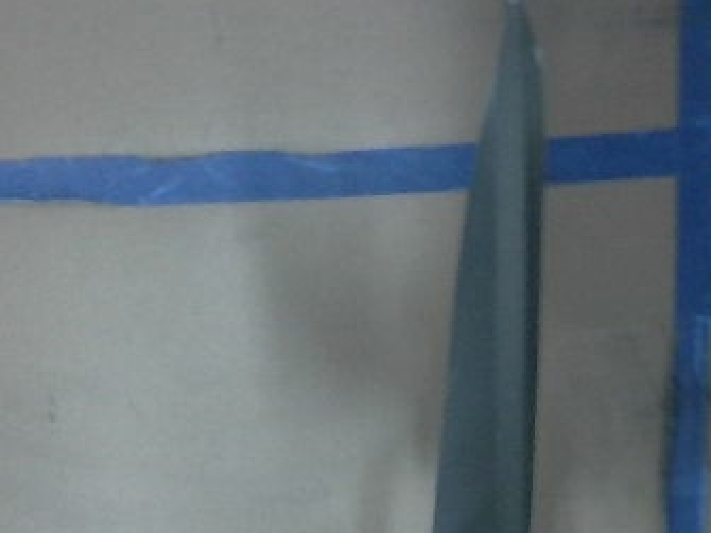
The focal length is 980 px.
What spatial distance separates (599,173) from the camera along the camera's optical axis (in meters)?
0.211

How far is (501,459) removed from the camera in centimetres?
14.3

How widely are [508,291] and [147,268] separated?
0.107m

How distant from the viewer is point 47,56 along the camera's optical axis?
216 mm

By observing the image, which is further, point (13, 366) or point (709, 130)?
point (13, 366)

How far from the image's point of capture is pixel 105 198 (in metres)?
0.221

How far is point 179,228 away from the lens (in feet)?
0.724

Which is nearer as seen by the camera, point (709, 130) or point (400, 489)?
point (709, 130)

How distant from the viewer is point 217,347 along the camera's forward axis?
0.225 metres

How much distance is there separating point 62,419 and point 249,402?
0.146 ft

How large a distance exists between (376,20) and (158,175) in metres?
0.058

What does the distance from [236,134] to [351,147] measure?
25 mm

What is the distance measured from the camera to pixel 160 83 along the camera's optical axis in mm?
215

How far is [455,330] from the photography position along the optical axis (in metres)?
0.143

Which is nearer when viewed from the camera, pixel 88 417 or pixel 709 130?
pixel 709 130

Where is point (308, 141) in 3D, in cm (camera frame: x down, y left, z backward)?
(-2.7, 1.0, -21.5)

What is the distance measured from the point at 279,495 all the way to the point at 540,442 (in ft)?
0.206

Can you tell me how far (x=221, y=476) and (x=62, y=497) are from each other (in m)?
0.039

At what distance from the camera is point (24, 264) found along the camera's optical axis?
22.5cm

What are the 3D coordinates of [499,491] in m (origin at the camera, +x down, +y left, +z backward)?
(0.033, -0.021, -0.143)

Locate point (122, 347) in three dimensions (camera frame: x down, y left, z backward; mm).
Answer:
(19, 53, -227)
